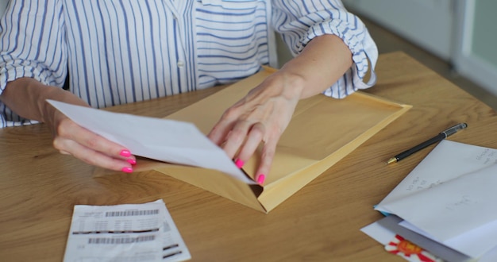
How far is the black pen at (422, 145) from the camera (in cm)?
102.1
